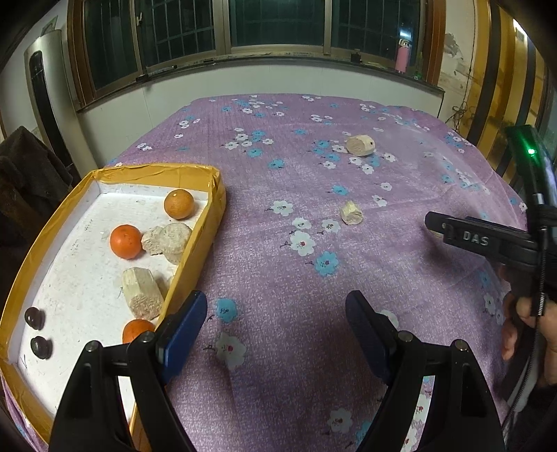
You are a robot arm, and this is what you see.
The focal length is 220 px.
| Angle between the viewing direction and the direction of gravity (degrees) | 42 degrees |
